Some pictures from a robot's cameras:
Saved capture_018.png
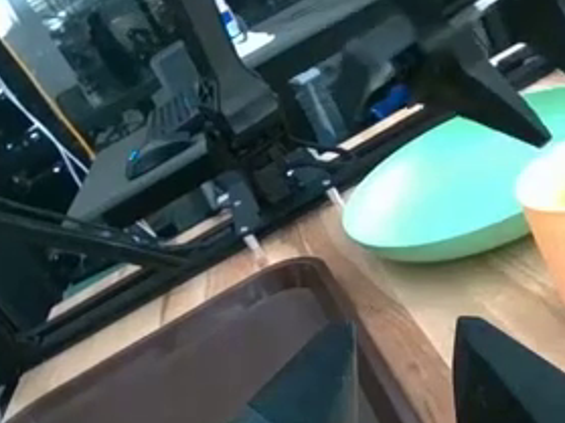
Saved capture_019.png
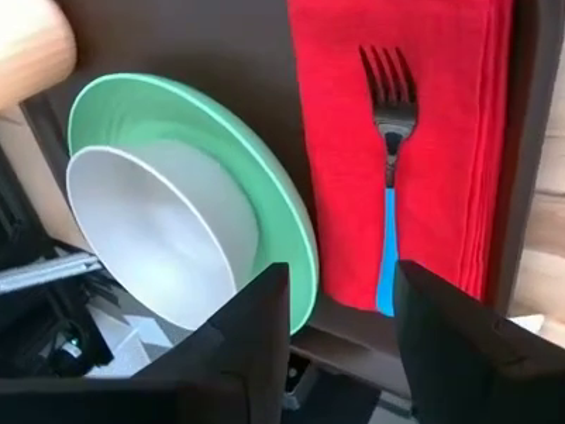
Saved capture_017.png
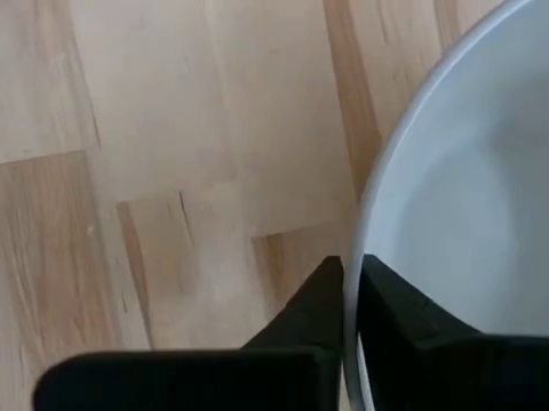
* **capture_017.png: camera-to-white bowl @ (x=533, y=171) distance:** 0.131 metres.
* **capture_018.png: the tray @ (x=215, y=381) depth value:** 0.528 metres.
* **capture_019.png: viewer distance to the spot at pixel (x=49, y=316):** 0.803 metres.
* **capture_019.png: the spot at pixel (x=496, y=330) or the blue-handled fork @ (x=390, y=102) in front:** The spot at pixel (x=496, y=330).
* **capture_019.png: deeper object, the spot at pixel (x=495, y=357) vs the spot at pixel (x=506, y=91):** The spot at pixel (x=506, y=91).
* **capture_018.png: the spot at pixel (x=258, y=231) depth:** 0.763 metres.
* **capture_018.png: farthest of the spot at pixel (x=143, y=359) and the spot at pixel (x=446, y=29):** The spot at pixel (x=143, y=359).
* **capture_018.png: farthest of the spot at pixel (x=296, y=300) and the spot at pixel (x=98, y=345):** The spot at pixel (x=98, y=345).
